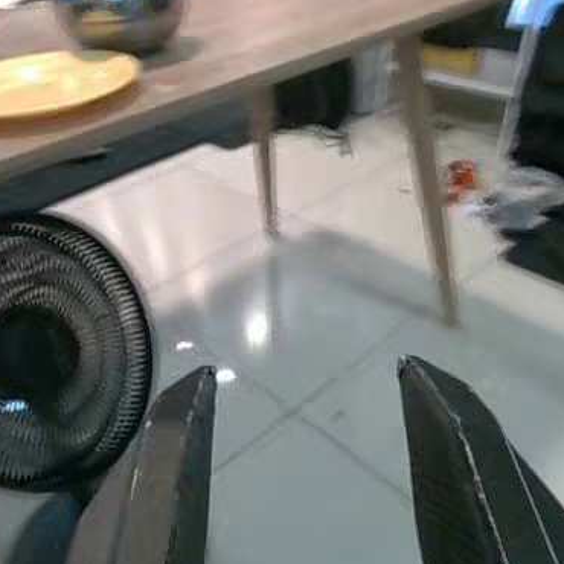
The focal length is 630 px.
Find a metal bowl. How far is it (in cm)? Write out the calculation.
Position in the image: (119, 11)
Endpoints: (58, 15), (182, 15)
Size in pixels = 182 − 58 = 124 px
Actual size ≈ 13.0 cm
Distance = focal length × actual size ÷ size in pixels = 630 × 13.0 ÷ 124 = 66.0 cm
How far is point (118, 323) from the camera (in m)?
0.683
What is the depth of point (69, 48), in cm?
70.3
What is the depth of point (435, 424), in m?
0.087
